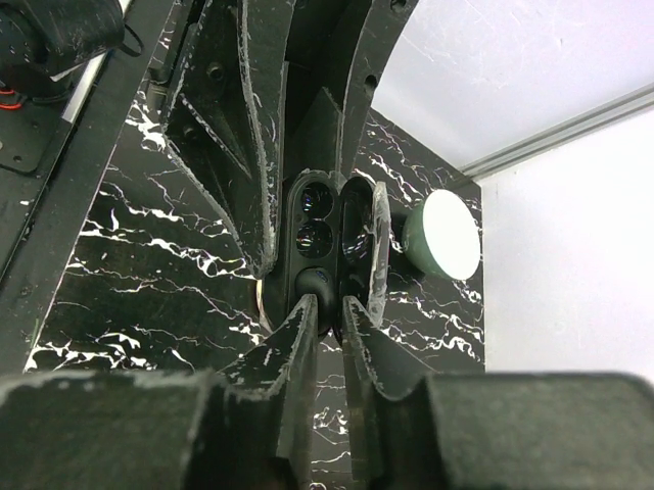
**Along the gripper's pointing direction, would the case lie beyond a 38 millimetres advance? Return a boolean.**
false

